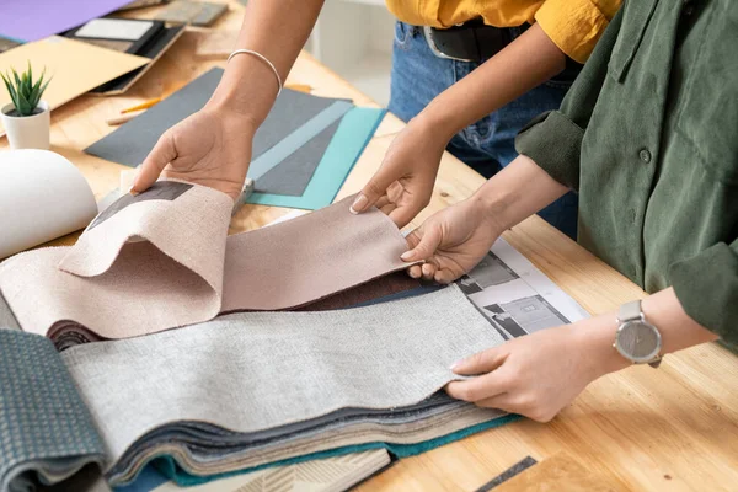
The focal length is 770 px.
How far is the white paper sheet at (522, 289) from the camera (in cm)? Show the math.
Endpoints: (497, 240), (581, 319)
Physical size ≈ 14.9 cm
Apparent size = √((581 − 497)² + (319 − 240)²) = 115 px
Depth = focal length × physical size / apparent size = 770 × 14.9 / 115 = 99.8 cm
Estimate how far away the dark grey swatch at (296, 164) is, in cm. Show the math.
Endpoints: (254, 188), (338, 125)
Physical size ≈ 17.2 cm
Apparent size = √((338 − 254)² + (188 − 125)²) = 105 px
Depth = focal length × physical size / apparent size = 770 × 17.2 / 105 = 126.1 cm
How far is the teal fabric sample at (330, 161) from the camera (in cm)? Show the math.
Endpoints: (259, 204), (385, 110)
Physical size ≈ 26.1 cm
Apparent size = √((385 − 259)² + (204 − 110)²) = 157 px
Depth = focal length × physical size / apparent size = 770 × 26.1 / 157 = 128.0 cm
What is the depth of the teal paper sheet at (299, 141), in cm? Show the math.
Endpoints: (245, 179), (350, 101)
Physical size ≈ 22.8 cm
Apparent size = √((350 − 245)² + (179 − 101)²) = 131 px
Depth = focal length × physical size / apparent size = 770 × 22.8 / 131 = 134.0 cm
